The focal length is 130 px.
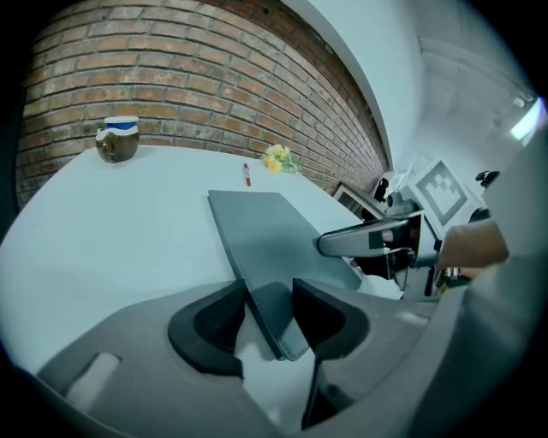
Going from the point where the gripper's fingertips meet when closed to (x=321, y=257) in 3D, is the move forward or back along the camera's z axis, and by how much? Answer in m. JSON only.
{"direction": "forward", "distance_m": 0.036}

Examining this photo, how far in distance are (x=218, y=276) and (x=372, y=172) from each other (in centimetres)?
239.8

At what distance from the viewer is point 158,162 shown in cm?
21.5

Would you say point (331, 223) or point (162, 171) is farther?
point (331, 223)

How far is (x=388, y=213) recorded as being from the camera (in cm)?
106.3

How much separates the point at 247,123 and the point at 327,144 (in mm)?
608

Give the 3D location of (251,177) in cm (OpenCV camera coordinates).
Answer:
(-5.0, -10.0, 32.3)

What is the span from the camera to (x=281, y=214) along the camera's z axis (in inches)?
7.18

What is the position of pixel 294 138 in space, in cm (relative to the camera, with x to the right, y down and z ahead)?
(13.0, -43.8, 65.2)

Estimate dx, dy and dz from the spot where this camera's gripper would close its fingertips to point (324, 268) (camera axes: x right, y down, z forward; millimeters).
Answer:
(53, 6, 27)

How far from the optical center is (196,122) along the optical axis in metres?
0.382

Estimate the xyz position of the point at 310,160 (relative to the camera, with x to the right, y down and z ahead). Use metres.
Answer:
(0.273, -0.389, 0.833)

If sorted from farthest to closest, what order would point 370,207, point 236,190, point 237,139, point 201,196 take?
point 370,207
point 237,139
point 236,190
point 201,196

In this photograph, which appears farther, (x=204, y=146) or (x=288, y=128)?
(x=288, y=128)

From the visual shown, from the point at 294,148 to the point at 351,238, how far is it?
0.704 meters

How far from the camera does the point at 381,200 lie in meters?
2.019

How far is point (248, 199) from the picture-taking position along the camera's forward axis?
0.179 meters

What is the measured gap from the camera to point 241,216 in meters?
0.150

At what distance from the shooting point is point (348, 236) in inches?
5.52

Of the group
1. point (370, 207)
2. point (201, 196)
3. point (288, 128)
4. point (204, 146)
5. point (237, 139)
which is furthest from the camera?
point (370, 207)

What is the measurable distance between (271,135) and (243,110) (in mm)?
182

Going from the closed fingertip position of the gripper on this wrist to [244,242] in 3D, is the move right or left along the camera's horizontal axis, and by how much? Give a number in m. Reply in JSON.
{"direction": "left", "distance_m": 0.035}

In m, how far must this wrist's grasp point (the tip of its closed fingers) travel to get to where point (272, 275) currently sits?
0.009

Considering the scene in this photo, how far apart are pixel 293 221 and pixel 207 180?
0.178 m

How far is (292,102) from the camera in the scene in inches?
19.73

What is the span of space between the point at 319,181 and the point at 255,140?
0.712 m

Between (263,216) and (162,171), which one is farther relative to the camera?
(162,171)
